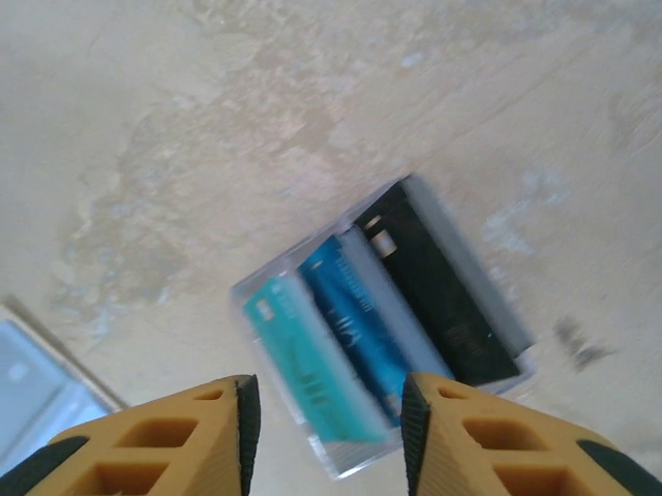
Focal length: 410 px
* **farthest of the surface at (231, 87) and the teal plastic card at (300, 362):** surface at (231, 87)
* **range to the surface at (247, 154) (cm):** 26.0
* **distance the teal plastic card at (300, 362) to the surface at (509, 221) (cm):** 14.7
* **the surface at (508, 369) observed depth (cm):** 16.2
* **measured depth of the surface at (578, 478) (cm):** 5.4
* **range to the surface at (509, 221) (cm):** 24.1
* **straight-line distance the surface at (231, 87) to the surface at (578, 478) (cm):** 27.1
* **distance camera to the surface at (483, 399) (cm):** 7.6
